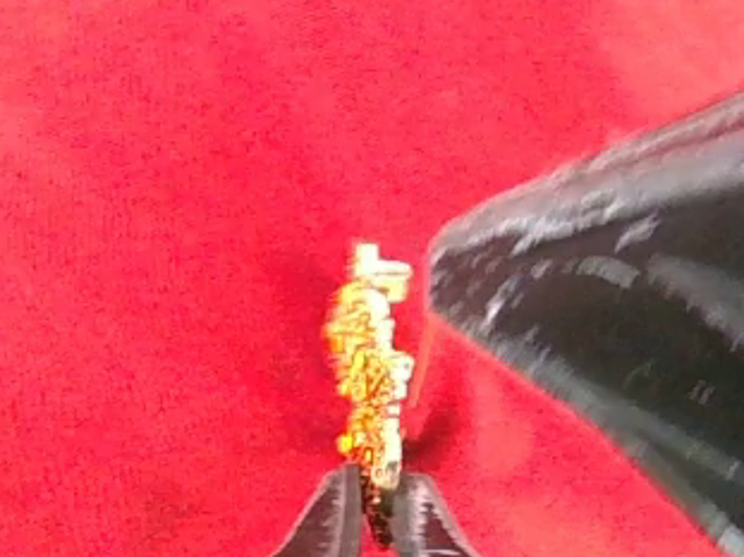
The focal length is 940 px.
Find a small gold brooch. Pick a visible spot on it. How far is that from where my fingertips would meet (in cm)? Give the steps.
Where the fingertips would meet: at (376, 498), depth ≈ 14.9 cm
Small gold brooch: at (372, 374), depth ≈ 14.4 cm
Ahead = object depth - fingertip depth = 14.4 - 14.9 = -0.5 cm
Right of the fingertips ≈ -0.1 cm
Down from the fingertips ≈ -2.0 cm
Straight-line distance = √(ahead² + right² + down²) = √((-0.5)² + (-0.1)² + (-2.0)²) = 2.1 cm
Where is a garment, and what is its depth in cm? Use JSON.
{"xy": [22, 111], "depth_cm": 15.9}
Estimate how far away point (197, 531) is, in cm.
16.2
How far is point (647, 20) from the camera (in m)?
0.17
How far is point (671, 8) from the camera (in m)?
0.17
